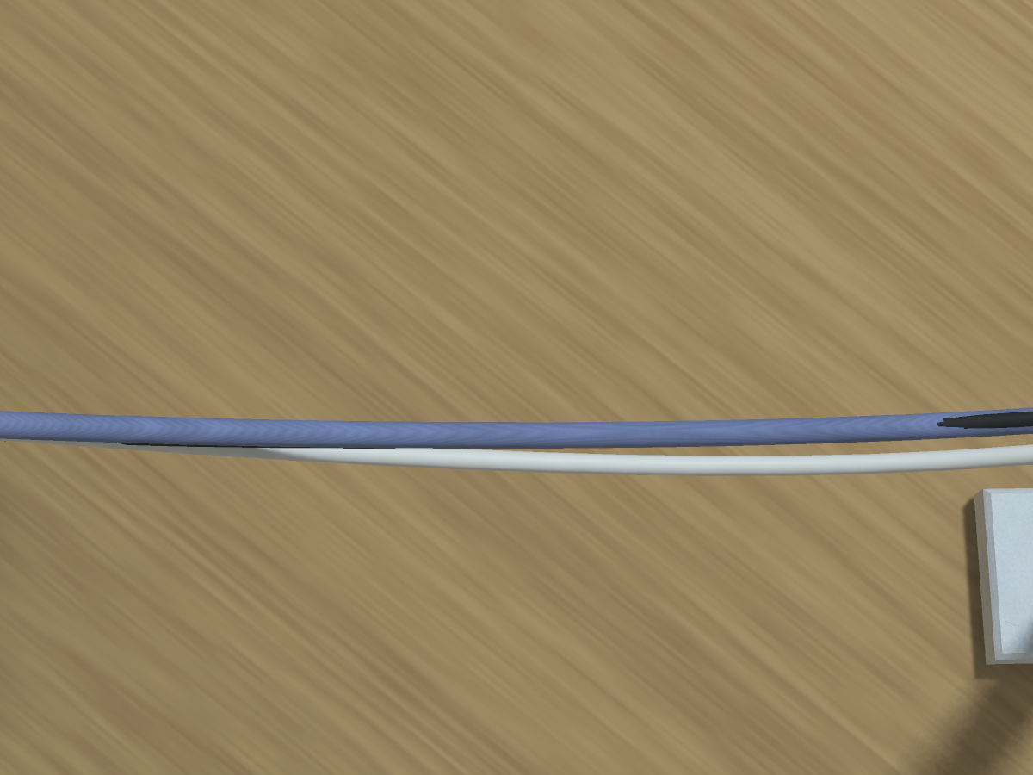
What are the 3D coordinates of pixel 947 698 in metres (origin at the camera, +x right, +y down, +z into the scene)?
(0.139, 0.100, 0.870)

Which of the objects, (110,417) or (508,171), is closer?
(110,417)

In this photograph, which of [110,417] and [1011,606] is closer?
[110,417]

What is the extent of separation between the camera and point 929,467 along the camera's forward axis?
668 mm

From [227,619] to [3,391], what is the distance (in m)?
0.103

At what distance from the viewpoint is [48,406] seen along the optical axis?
86.2cm

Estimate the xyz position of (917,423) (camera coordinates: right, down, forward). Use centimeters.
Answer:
(9.3, 0.8, 62.4)

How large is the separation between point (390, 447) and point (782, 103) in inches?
13.20

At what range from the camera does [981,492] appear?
0.874 m

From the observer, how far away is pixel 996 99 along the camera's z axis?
3.006 ft

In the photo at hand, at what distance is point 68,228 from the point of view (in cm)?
87.6

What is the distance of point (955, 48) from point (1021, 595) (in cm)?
19.0

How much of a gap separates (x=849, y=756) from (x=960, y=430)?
0.860 ft

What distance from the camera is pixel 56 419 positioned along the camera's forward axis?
592 millimetres

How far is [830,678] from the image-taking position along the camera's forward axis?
868 mm

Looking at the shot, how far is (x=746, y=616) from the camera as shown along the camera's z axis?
869 millimetres

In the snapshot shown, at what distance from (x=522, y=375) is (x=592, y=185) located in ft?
0.228

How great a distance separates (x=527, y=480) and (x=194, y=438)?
28.1cm

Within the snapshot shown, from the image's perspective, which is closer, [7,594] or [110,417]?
[110,417]

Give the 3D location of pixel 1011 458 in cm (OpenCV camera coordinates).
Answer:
(12.2, 1.7, 66.5)

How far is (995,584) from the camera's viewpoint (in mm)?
865
